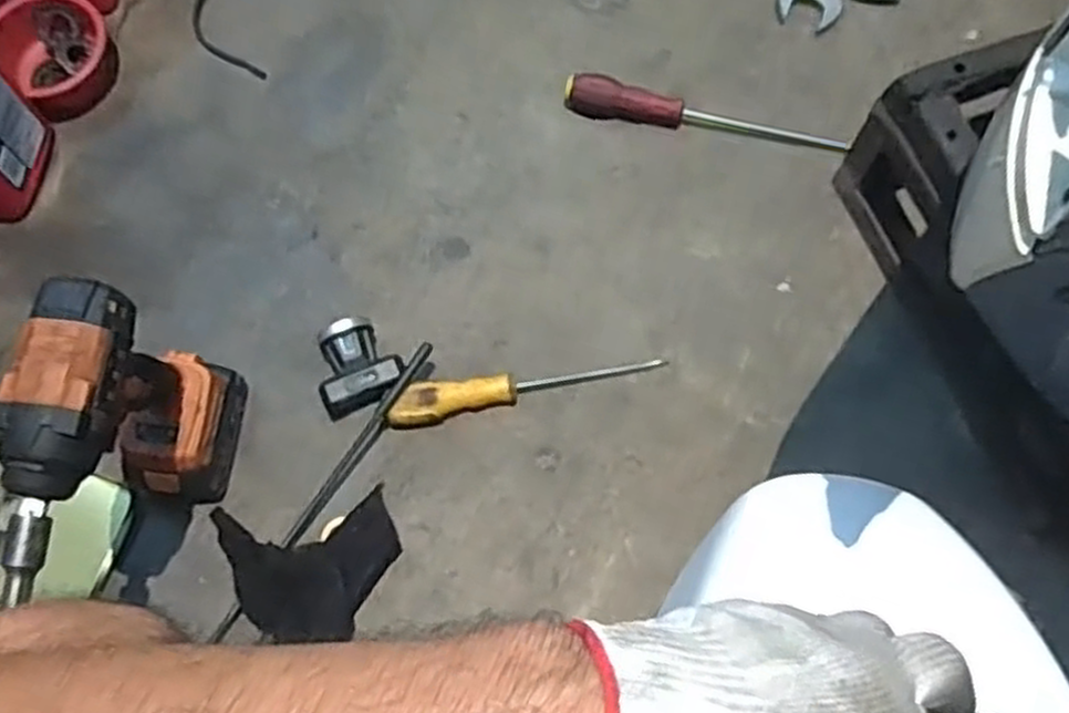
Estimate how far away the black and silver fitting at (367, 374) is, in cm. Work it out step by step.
Opposite edges: (345, 317), (345, 417)
Actual size across the view ~ 8.5 cm
Apparent size = 417 - 317 = 100 px
Focal length ~ 860 px
Depth = focal length * actual size / apparent size = 860 * 8.5 / 100 = 73.1 cm
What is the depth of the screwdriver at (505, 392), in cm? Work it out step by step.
Opposite edges: (385, 415), (664, 358)
Actual size across the view ~ 24.4 cm
Apparent size = sqrt((664 - 385)**2 + (415 - 358)**2) = 285 px
Depth = focal length * actual size / apparent size = 860 * 24.4 / 285 = 73.6 cm
